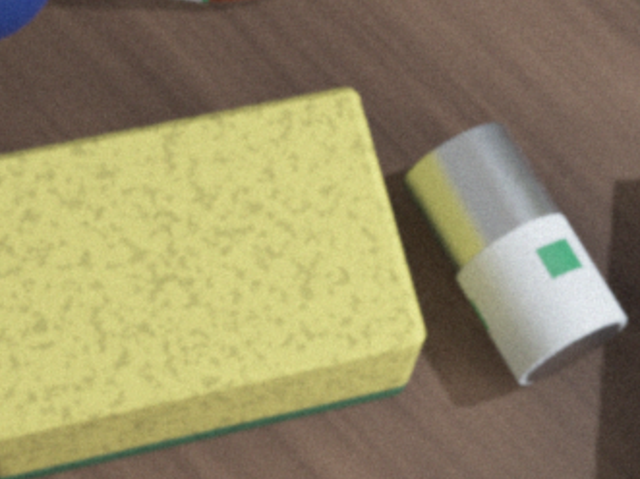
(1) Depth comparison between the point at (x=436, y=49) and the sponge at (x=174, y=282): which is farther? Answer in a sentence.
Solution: Between the point at (x=436, y=49) and the sponge at (x=174, y=282), the more distant from the lens is the point at (x=436, y=49).
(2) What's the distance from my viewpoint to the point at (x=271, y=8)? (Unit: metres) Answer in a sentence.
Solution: Relative to the camera, the point at (x=271, y=8) sits at a depth of 0.465 meters.
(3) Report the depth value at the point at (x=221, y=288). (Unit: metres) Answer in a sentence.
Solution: The camera sees the point at (x=221, y=288) at a depth of 0.401 meters.
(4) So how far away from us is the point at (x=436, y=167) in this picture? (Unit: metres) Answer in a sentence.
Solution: From the lens, the point at (x=436, y=167) is about 0.429 meters away.
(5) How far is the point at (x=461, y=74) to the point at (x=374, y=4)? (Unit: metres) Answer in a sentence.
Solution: The segment joining the point at (x=461, y=74) and the point at (x=374, y=4) has a length of 0.026 meters.
